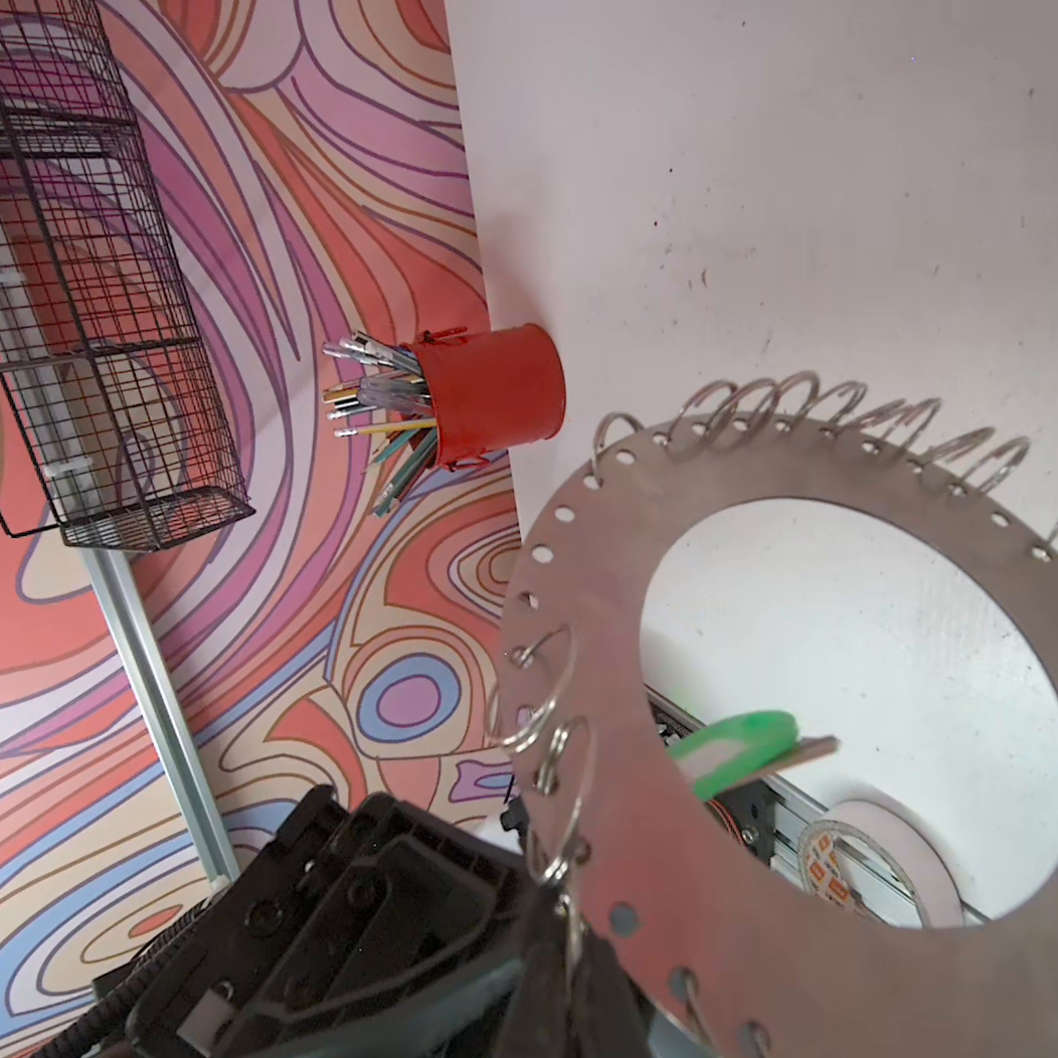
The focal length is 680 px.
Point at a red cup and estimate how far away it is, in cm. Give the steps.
Pixel: (495, 377)
Endpoints: (431, 402), (562, 369)
Apparent size = sqrt((562 - 431)^2 + (402 - 369)^2) = 135 px
Real size: about 11.2 cm
Distance = focal length * real size / apparent size = 680 * 11.2 / 135 = 56.4 cm
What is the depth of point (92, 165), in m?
0.51
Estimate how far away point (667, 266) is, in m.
0.41
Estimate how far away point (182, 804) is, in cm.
63.7
